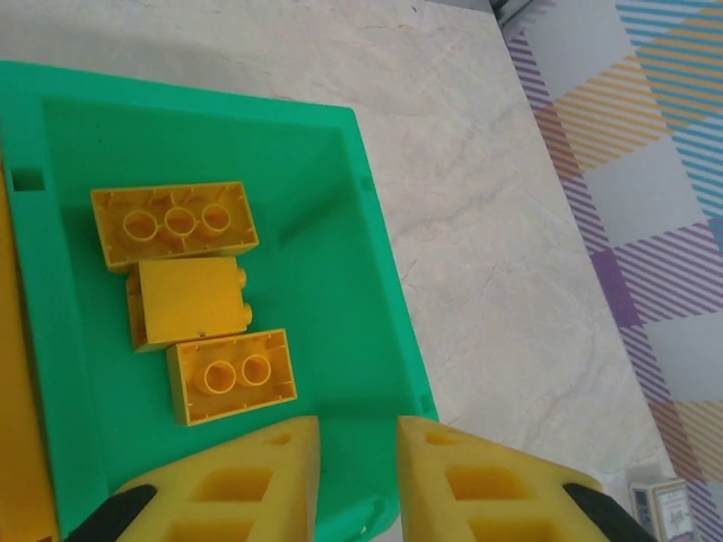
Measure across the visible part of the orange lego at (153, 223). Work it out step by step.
Physical size ≈ 6.3 cm
Edge pixels: (99, 232), (248, 209)
Size in pixels = sqrt((248 - 99)^2 + (232 - 209)^2) = 151 px
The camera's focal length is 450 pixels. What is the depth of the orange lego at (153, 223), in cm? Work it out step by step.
Depth = focal length * physical size / size in pixels = 450 * 6.3 / 151 = 18.8 cm
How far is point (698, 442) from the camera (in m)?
0.462
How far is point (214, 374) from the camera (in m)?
0.182
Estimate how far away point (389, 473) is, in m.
0.182
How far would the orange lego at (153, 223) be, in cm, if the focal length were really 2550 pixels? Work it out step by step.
Depth = focal length * physical size / size in pixels = 2550 * 6.3 / 151 = 106.4 cm
